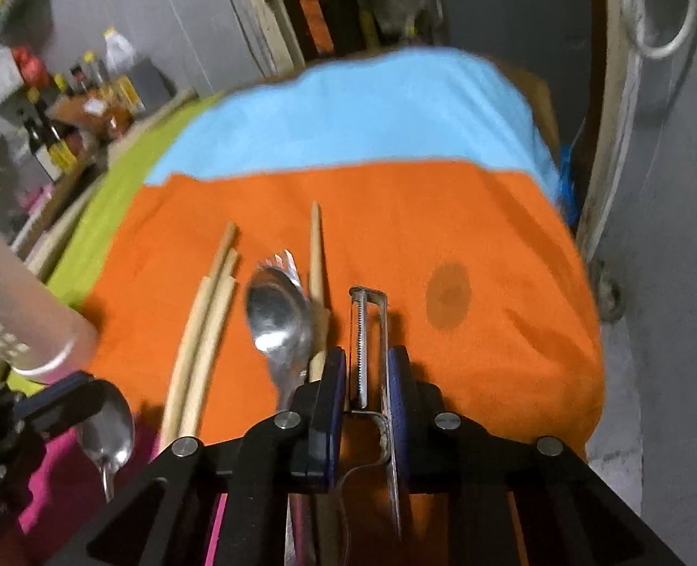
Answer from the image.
distance from camera to the point at 127,232: 26 centimeters
distance between the point at 495,395 and the point at 140,196: 34 centimeters
the point at 426,469 range from camera: 7 centimeters
point-to-point distance the point at 127,232–the point at 170,112: 48 centimeters
estimated depth of the point at 383,244: 17 centimeters
camera range to the point at 624,287: 70 centimeters
distance between the point at 624,287 and the point at 426,469: 98 centimeters
depth order the point at 170,112 vs the point at 140,196 - farther: the point at 170,112
